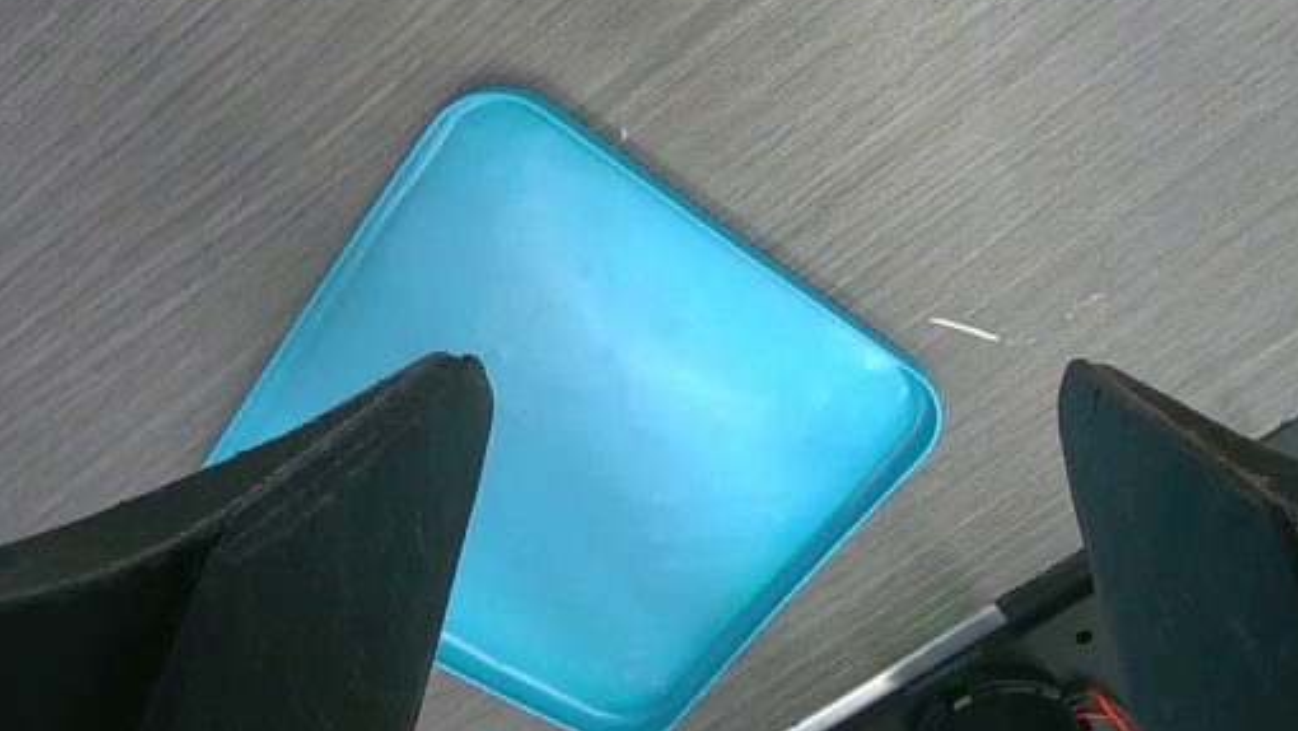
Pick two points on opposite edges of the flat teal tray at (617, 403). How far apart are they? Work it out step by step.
Real size ~ 18.6 cm
Opposite edges: (333, 268), (790, 595)
Size in pixels = sqrt((790 - 333)**2 + (595 - 268)**2) = 562 px
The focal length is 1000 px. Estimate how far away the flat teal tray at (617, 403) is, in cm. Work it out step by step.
Depth = focal length * real size / size in pixels = 1000 * 18.6 / 562 = 33.1 cm
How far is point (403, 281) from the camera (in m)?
0.305
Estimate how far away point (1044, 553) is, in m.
0.358
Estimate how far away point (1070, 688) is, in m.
0.376
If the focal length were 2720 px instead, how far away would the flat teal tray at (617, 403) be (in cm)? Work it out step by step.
Depth = focal length * real size / size in pixels = 2720 * 18.6 / 562 = 90.0 cm
